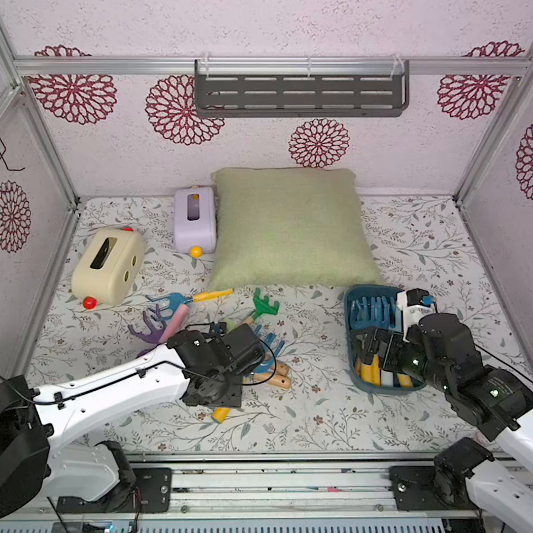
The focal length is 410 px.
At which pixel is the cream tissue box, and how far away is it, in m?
(109, 268), 0.959 m
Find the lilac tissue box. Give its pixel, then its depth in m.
(195, 205), 1.085 m
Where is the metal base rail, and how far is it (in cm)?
(329, 492), 76.7 cm
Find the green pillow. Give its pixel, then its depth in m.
(281, 226), 0.992 m
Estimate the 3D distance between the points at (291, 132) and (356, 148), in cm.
19.8
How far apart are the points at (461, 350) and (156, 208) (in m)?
0.900
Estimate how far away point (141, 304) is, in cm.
101.3
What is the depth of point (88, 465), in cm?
57.4
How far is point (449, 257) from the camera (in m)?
1.104
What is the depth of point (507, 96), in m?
1.024
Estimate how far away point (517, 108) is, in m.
1.019
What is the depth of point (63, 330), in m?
0.970
